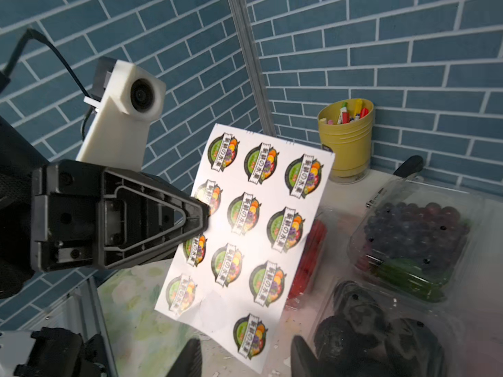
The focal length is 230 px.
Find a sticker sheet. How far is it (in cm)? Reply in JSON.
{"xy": [262, 176], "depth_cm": 13.9}
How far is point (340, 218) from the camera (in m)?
0.524
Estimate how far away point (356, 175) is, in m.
0.568
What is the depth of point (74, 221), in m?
0.149
